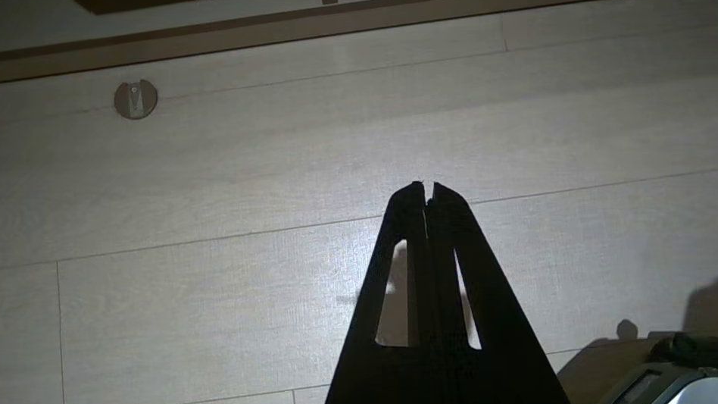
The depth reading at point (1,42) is 62.4 centimetres.
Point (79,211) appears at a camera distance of 65.8 centimetres.
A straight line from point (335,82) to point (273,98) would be 8.5 centimetres long.
